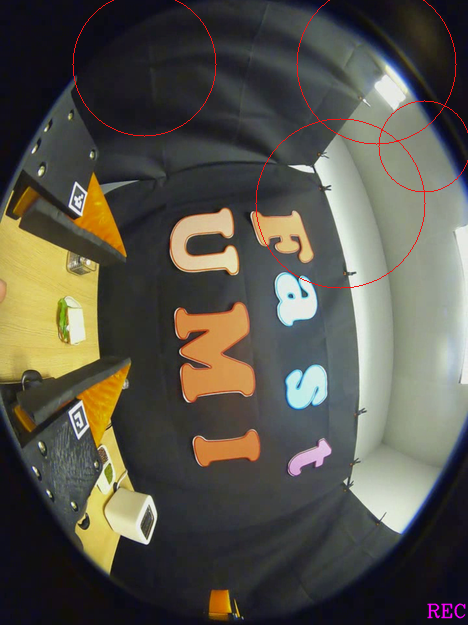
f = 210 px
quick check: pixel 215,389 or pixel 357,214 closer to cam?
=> It looks like pixel 215,389 is nearer.
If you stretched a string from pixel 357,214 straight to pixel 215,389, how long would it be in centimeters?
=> Somewhere around 170.1 centimeters.
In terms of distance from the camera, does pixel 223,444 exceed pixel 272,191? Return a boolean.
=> false
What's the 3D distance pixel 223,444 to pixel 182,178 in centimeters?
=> Approximately 120.2 centimeters.
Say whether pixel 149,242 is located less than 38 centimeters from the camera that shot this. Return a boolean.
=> false
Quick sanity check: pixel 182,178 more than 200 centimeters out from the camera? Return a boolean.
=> false
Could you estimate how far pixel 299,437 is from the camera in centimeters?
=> Somewhere near 78.7 centimeters.
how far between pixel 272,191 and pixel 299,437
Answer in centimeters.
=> ~123.4 centimeters
